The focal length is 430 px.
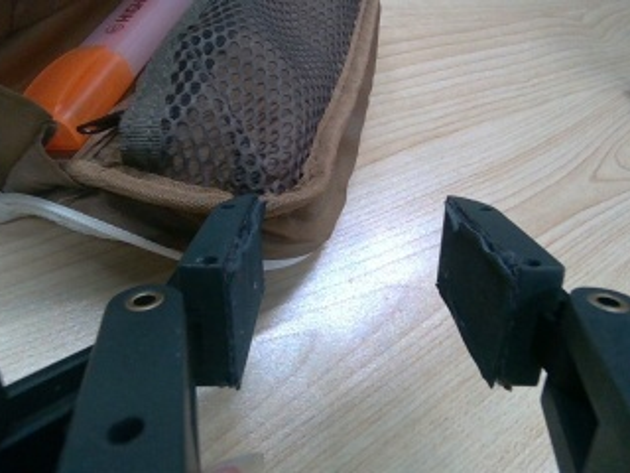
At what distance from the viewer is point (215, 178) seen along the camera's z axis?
0.11 metres

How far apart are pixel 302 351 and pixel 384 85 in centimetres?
15.5

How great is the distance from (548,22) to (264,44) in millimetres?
309

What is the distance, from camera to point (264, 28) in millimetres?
135

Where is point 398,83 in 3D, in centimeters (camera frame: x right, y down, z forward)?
(4.5, -8.3, 23.0)

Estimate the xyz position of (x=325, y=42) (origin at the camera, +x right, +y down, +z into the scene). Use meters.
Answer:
(0.004, -0.074, 0.162)

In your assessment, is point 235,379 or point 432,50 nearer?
point 235,379

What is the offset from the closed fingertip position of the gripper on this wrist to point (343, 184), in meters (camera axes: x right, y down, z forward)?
(0.003, -0.015, 0.049)

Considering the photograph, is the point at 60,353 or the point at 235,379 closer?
the point at 235,379

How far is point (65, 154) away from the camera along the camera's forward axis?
0.14m

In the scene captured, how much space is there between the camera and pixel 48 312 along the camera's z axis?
0.396 feet

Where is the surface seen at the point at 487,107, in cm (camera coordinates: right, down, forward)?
(9.7, -7.2, 23.7)

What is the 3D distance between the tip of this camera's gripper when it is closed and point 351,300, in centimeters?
4.6

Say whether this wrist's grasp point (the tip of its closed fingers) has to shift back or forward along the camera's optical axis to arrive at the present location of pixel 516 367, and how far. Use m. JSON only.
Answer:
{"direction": "back", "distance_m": 0.028}

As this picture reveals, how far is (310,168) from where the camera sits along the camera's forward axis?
0.12 meters

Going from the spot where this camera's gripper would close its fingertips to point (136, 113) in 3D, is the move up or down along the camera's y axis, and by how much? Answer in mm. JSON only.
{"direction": "up", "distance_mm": 25}

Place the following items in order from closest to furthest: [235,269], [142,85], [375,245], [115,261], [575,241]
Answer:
[235,269] → [142,85] → [115,261] → [375,245] → [575,241]

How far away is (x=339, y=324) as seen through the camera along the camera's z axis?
13.8 centimetres

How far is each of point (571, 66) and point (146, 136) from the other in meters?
0.31

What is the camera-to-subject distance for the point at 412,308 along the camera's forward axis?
0.486 ft

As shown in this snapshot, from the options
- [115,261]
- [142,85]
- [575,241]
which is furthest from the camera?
[575,241]

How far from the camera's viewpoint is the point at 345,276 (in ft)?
0.49

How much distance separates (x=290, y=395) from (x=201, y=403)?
24mm

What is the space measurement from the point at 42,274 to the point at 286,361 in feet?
0.25

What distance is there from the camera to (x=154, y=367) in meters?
0.06

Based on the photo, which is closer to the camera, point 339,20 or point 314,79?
point 314,79

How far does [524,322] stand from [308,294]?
7.7cm
